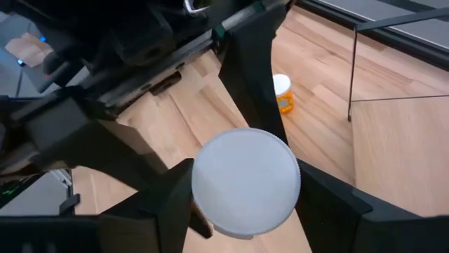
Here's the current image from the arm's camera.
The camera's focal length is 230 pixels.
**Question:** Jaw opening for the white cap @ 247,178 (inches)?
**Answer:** 1.7 inches

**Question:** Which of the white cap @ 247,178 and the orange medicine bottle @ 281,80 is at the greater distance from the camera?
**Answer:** the orange medicine bottle

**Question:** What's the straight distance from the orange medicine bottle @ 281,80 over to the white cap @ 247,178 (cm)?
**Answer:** 32.3 centimetres

